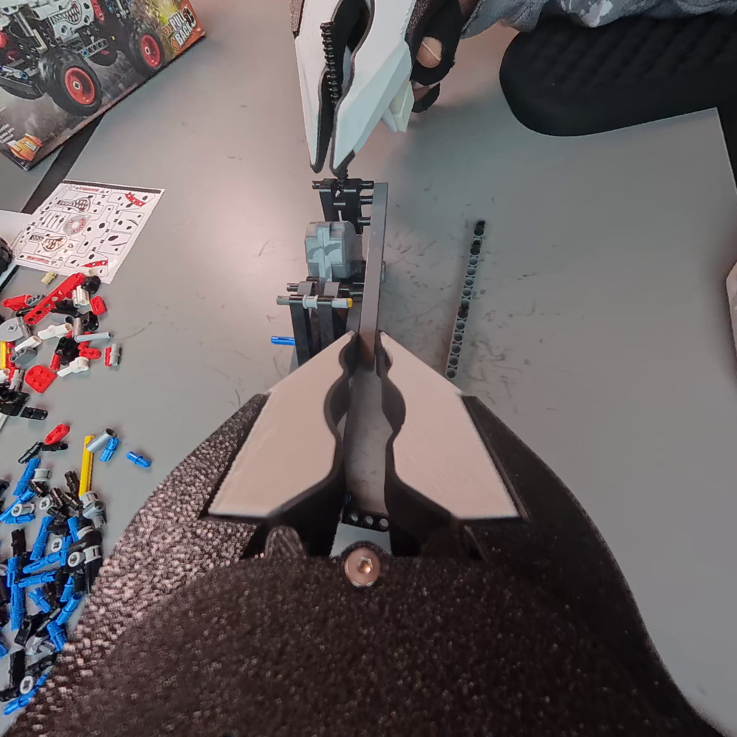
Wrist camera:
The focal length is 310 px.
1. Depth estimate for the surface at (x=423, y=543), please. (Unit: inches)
2.9 inches
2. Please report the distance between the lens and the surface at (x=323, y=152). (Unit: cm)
17.6 centimeters
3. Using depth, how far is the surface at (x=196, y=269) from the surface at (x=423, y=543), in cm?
26.8 centimeters
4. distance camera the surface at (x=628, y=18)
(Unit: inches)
9.2 inches
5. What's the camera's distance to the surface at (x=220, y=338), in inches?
8.9 inches
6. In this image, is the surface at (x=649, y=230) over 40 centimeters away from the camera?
no
